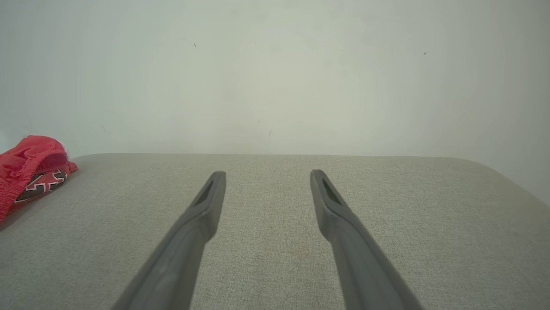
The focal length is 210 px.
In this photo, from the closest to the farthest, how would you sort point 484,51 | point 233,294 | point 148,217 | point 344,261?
point 344,261 → point 233,294 → point 148,217 → point 484,51

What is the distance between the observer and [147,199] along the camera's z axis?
337mm

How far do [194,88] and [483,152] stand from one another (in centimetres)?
82.1

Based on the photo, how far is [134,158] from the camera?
0.500m

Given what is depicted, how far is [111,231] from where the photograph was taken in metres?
0.280

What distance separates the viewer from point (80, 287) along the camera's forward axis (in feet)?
0.712

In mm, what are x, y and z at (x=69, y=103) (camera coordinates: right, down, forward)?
(-712, -231, 682)

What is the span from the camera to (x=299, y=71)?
1.762ft

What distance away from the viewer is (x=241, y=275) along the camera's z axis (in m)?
0.220

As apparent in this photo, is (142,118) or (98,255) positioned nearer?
(98,255)

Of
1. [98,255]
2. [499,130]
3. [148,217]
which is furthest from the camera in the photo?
[499,130]

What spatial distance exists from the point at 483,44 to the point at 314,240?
0.600 m

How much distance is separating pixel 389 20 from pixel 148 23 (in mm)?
603

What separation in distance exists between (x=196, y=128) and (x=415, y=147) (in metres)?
0.643

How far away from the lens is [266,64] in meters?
0.542

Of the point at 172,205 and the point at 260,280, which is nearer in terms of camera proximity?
the point at 260,280

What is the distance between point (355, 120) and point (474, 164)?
277 mm

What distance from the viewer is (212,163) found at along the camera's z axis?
44.5 cm

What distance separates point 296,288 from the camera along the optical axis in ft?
0.673

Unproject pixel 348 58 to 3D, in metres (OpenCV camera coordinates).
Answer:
(0.175, -0.277, 0.508)

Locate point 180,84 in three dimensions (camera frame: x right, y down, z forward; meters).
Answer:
(-0.280, -0.251, 0.598)

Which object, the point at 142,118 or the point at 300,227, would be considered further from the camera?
the point at 142,118

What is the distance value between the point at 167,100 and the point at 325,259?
25.00 inches
